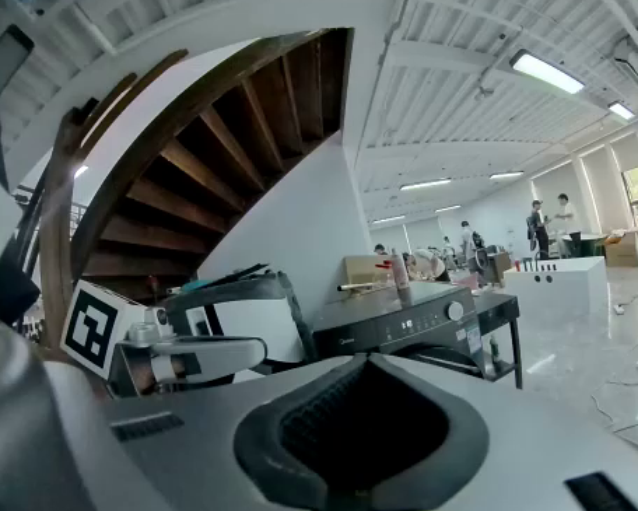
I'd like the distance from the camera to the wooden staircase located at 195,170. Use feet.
~4.3 feet
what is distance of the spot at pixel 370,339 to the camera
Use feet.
~2.1 feet
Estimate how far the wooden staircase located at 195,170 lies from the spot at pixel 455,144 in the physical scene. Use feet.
~11.8 feet
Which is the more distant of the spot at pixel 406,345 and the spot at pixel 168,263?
the spot at pixel 168,263
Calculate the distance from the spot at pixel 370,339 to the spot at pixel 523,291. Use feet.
~11.0 feet
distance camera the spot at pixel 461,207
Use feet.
~15.5 feet
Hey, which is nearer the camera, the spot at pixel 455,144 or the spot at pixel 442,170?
the spot at pixel 455,144
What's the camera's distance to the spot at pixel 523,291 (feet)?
~7.5 feet
